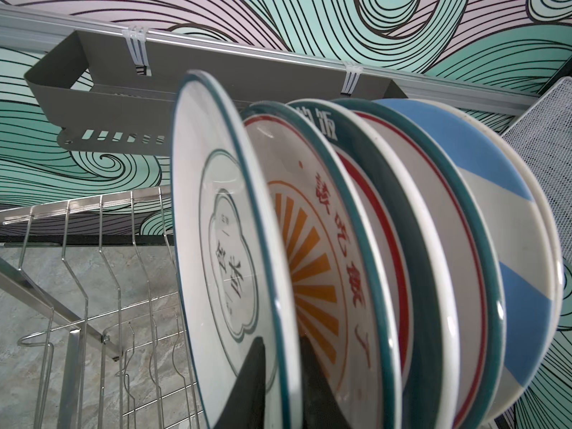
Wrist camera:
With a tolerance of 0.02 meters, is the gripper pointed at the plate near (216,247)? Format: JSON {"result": false}
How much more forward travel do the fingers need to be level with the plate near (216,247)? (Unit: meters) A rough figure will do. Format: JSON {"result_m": 0.07}
